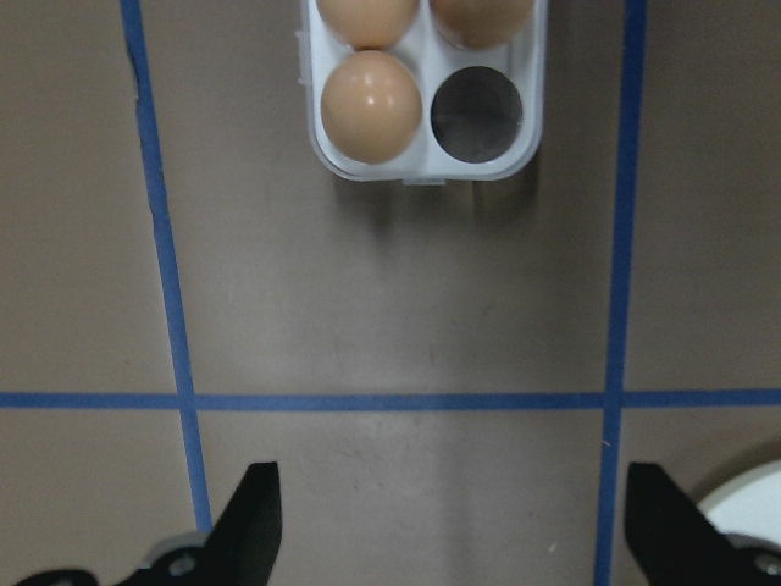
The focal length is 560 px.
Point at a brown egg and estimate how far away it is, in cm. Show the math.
Location: (370, 104)
Edges: (334, 70), (408, 143)
Span in pixels = √((408 − 334)² + (143 − 70)²) = 104 px
Actual span ≈ 4.3 cm
Distance from the camera = focal length × actual span / span in pixels = 560 × 4.3 / 104 = 23.2 cm
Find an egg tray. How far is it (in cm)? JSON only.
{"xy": [432, 60], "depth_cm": 25.7}
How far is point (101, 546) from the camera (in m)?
0.37
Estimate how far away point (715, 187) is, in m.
0.29
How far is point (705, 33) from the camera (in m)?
0.27
